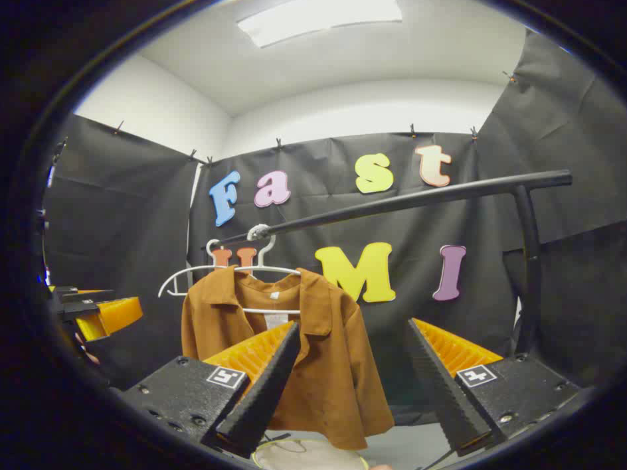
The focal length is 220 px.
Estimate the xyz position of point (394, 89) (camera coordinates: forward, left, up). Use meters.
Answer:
(1.543, -0.709, 1.676)

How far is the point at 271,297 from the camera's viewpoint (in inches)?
15.59

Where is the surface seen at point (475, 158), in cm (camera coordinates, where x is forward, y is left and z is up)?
(89.3, -90.3, 51.9)

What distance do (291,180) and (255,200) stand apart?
0.234 m

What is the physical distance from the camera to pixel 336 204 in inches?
39.95

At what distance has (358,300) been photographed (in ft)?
2.928

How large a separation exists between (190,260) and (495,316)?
167.9cm

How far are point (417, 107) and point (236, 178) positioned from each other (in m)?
1.628

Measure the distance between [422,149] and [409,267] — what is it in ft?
2.419

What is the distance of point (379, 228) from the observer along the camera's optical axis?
0.936 metres

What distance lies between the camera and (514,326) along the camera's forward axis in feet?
1.865

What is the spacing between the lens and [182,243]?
3.516ft

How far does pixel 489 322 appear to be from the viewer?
2.220ft

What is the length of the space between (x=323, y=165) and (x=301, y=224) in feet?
2.817

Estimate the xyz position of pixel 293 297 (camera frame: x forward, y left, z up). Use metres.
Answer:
(0.386, 0.041, -0.133)

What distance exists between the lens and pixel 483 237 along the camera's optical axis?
0.777 meters

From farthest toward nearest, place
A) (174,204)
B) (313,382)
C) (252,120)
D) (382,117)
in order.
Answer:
(252,120) > (382,117) > (174,204) > (313,382)

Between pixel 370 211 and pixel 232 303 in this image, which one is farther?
pixel 232 303

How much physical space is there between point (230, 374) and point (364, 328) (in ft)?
1.187

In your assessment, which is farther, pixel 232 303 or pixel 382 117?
pixel 382 117

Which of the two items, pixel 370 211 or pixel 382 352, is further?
pixel 382 352

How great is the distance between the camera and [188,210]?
114.5 cm

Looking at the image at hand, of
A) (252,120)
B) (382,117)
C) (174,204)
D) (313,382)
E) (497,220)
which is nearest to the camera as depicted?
(313,382)
